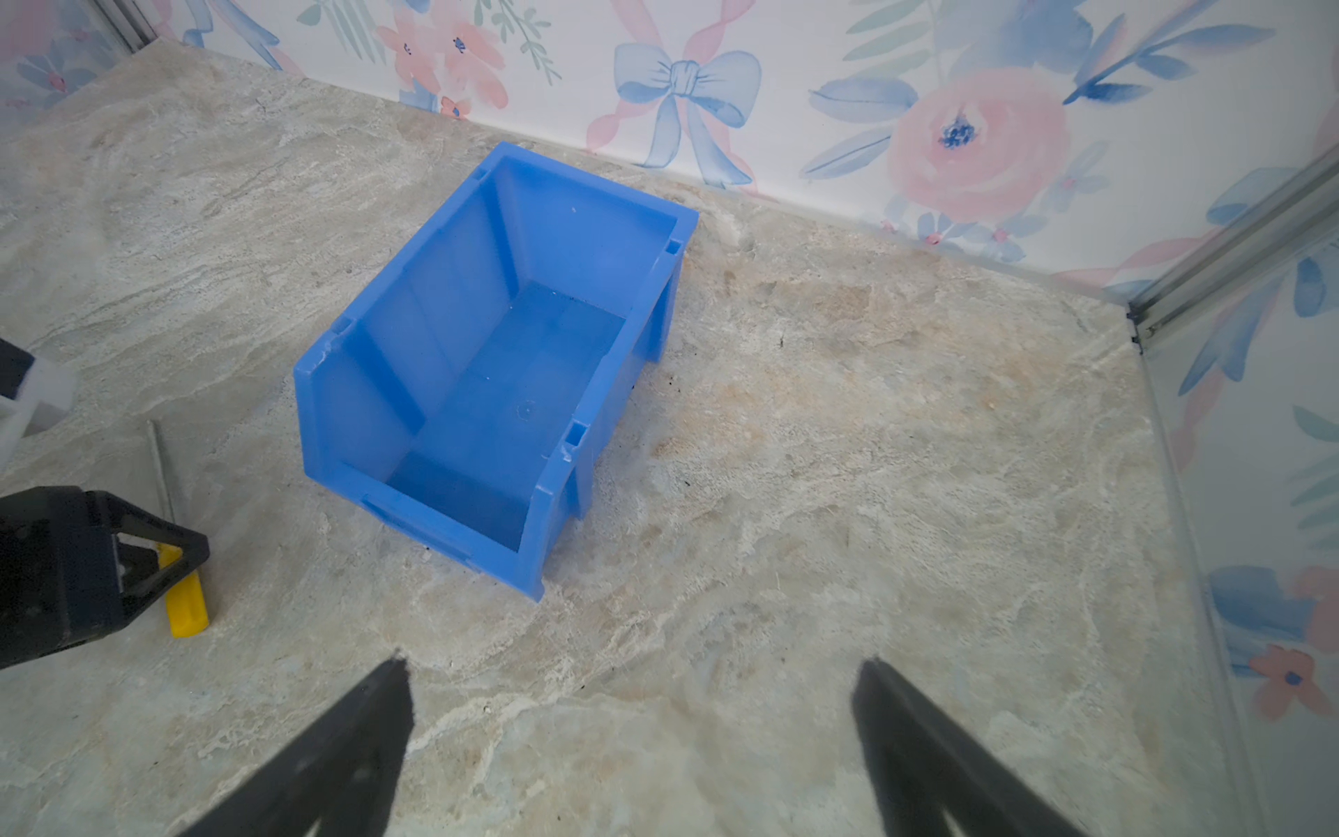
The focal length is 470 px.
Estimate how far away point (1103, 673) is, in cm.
30.4
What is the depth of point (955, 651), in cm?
30.5
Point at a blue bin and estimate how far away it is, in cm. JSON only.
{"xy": [377, 406], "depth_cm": 29.9}
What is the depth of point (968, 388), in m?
0.402
